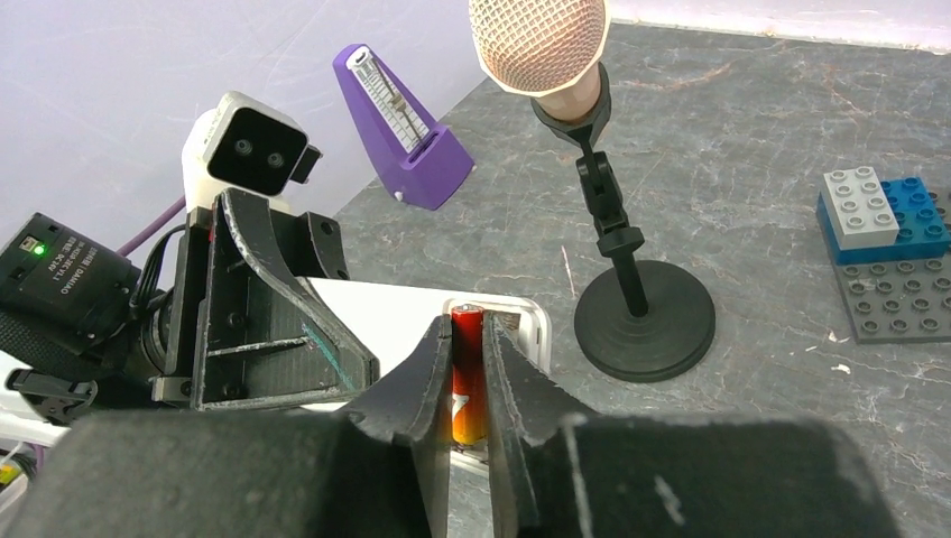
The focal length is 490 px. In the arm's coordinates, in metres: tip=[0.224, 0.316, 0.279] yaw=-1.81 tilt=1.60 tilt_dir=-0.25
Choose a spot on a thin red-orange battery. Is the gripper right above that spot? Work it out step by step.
Thin red-orange battery: pixel (470, 428)
Where the gripper would land: (468, 326)
Offset right in the picture: about -0.005 m
Offset up in the picture: about -0.027 m
Picture right, in the arm's axes = (cos(yaw), sin(yaw)) = (cos(-1.81), sin(-1.81)) = (-0.237, -0.972)
Picture up, in the arm's axes = (-sin(yaw), cos(yaw)) = (0.972, -0.237)
Move = offset right * picture right + offset up * picture up = -0.005 * (-0.237, -0.972) + (-0.027) * (0.972, -0.237) = (-0.025, 0.011) m
Goal = tip + move = (0.224, 0.316) + (-0.025, 0.011) = (0.199, 0.327) m
Length of the move = sqrt((-0.025)^2 + 0.011^2) = 0.027 m
Lined up (within 0.02 m)? 0.027 >= 0.02, so no
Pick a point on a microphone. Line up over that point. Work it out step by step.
Microphone: pixel (539, 38)
Where the gripper would land: (468, 326)
Offset right in the picture: about 0.043 m
Offset up in the picture: about 0.069 m
Picture right, in the arm's axes = (cos(yaw), sin(yaw)) = (cos(-1.81), sin(-1.81)) = (-0.237, -0.972)
Picture up, in the arm's axes = (-sin(yaw), cos(yaw)) = (0.972, -0.237)
Move = offset right * picture right + offset up * picture up = 0.043 * (-0.237, -0.972) + 0.069 * (0.972, -0.237) = (0.057, -0.058) m
Goal = tip + move = (0.224, 0.316) + (0.057, -0.058) = (0.281, 0.258) m
Length of the move = sqrt(0.057^2 + (-0.058)^2) = 0.081 m
Lined up already (within 0.02 m)? 0.081 >= 0.02, so no
